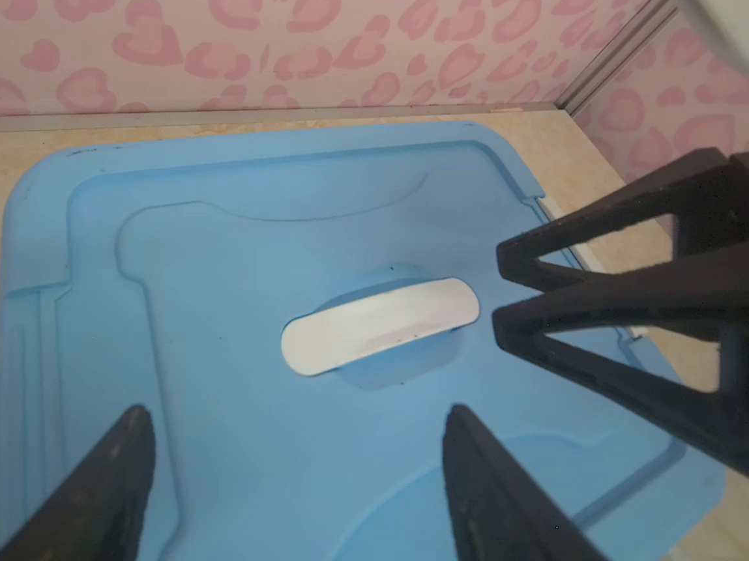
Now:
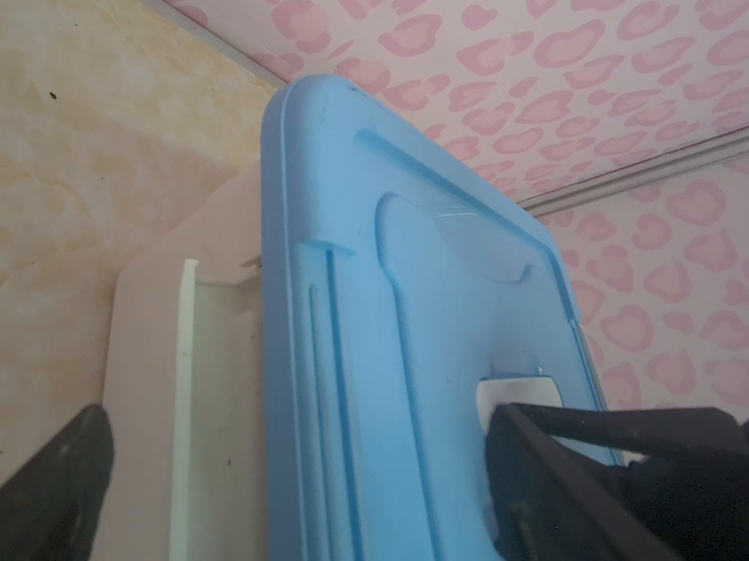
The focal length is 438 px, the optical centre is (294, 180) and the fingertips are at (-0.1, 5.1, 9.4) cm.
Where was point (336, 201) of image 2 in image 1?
[28, 254]
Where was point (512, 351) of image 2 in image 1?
[364, 275]
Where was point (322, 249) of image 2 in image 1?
[30, 294]
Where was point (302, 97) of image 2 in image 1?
[18, 186]
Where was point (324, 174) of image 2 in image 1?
[24, 238]
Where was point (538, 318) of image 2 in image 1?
[441, 223]
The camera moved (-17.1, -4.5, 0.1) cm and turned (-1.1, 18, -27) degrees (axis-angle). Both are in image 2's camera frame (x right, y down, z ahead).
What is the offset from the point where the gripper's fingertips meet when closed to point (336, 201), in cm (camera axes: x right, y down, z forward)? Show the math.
Same point in image 1: (28, 254)
Lens distortion: small
Corrected for the turn = (28, 254) rotated by (1.1, -18, 27) degrees = (-215, 59)
Disparity in x = -215 − 336 = -551 px
Pixels from centre = -215 − 294 = -509 px
Depth = (focal length × move right − pixels from centre × move ahead) / disparity = (438 × (-17.1) − (-509) × 0.1) / (-551) = (-7489.8 − (-50.9)) / (-551) = -7438.9 / (-551) = 13.5 cm
Right of the camera = (x − centre x) × depth / focal length = (336 − 294) × 13.5 / 438 = 1.3 cm
Down from the camera = (y − centre y) × depth / focal length = (201 − 180) × 13.5 / 438 = 0.6 cm
From the fingertips = (right, down, depth) − fingertips = (1.3, 0.6, 13.5) − (-0.1, 5.1, 9.4) = (1.4, -4.5, 4.1) cm
Is that point where the fingertips would close? no
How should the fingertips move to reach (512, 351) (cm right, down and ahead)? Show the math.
Same point in image 1: (364, 275)
Lens distortion: small
Corrected for the turn = (364, 275) rotated by (1.1, -18, 27) degrees = (181, 257)
Disparity in x = 181 − 512 = -331 px
Pixels from centre = 181 − 294 = -113 px
Depth = (focal length × move right − pixels from centre × move ahead) / disparity = (438 × (-17.1) − (-113) × 0.1) / (-331) = (-7489.8 − (-11.3)) / (-331) = -7478.5 / (-331) = 22.6 cm
Right of the camera ≈ 11.3 cm
Down from the camera ≈ 8.3 cm
From the fingertips = (right, down, depth) − fingertips = (11.3, 8.3, 22.6) − (-0.1, 5.1, 9.4) = (11.4, 3.2, 13.2) cm
Is that point where the fingertips would close? no
